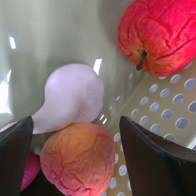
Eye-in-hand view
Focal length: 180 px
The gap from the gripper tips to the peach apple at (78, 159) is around 3.3 cm.
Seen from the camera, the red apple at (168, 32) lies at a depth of 10.8 cm.
